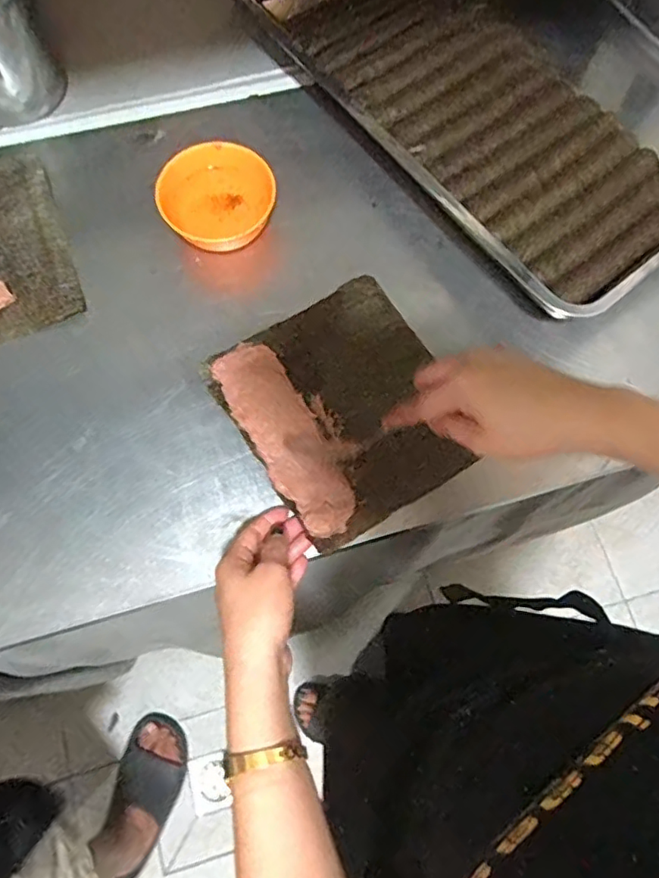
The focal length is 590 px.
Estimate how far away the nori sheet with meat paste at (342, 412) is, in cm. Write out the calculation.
Endpoints: (287, 319), (404, 508)
Real size ≈ 19.5 cm
Size in pixels = √((404 − 287)² + (508 − 319)²) = 222 px
Depth = focal length × real size ÷ size in pixels = 590 × 19.5 ÷ 222 = 51.8 cm
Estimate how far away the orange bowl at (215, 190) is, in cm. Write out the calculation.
Endpoints: (154, 195), (277, 195)
Real size ≈ 11.4 cm
Size in pixels = 277 − 154 = 123 px
Depth = focal length × real size ÷ size in pixels = 590 × 11.4 ÷ 123 = 54.7 cm
